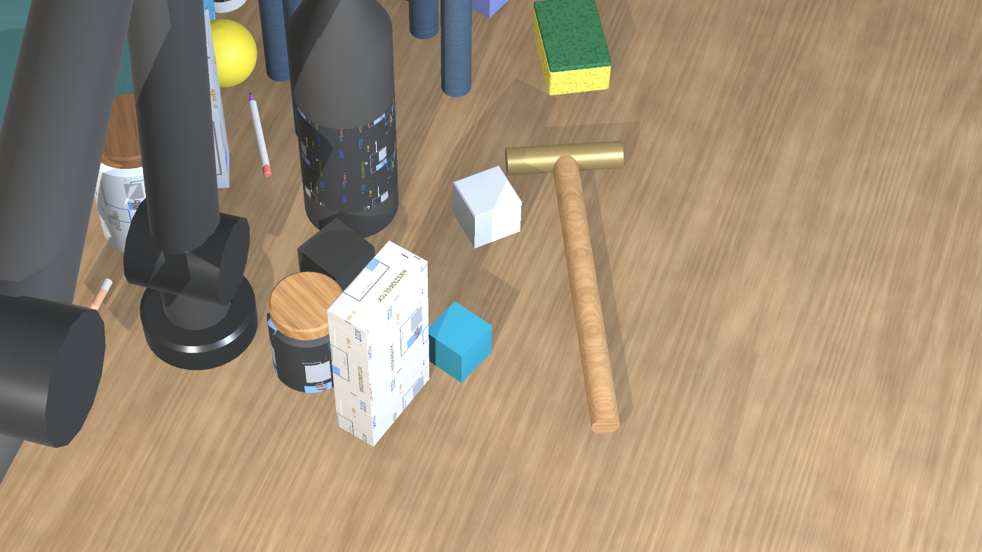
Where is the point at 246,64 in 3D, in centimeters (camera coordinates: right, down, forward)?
(-23.6, -20.5, 182.6)

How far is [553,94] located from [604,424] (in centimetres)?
39.2

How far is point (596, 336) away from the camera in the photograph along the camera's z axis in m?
1.659

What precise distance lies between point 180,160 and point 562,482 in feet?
1.373

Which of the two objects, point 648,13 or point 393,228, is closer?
point 393,228

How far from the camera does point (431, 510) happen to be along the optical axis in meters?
1.581

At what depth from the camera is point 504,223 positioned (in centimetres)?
173.7

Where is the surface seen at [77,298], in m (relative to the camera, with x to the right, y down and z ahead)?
(-0.373, 0.020, 1.706)

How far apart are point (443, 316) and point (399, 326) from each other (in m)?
0.118

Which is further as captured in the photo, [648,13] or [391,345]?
[648,13]

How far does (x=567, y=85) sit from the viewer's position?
6.075 feet

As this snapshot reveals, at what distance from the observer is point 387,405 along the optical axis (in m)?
1.599

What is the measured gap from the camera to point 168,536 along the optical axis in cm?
156.2

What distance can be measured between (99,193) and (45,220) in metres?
0.646

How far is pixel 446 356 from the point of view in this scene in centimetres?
164.4

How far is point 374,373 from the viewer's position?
5.039 ft

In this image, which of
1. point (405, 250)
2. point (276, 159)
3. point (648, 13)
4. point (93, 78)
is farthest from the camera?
point (648, 13)
